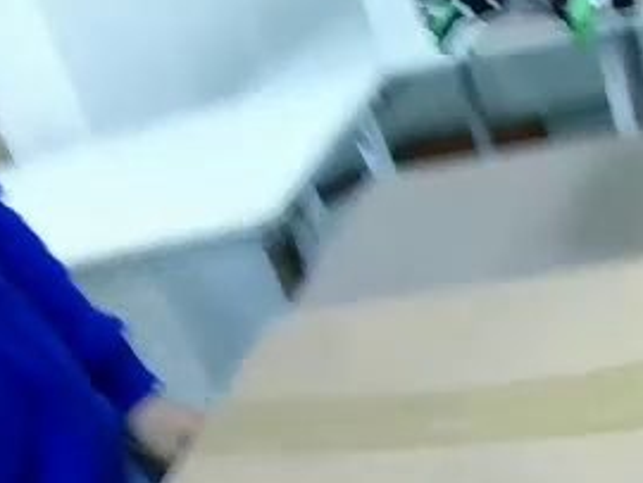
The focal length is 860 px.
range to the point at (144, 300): 2.004 m
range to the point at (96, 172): 1.563 m
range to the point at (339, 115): 1.342 m
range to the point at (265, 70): 2.526 m
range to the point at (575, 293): 0.471 m
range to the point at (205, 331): 2.026 m
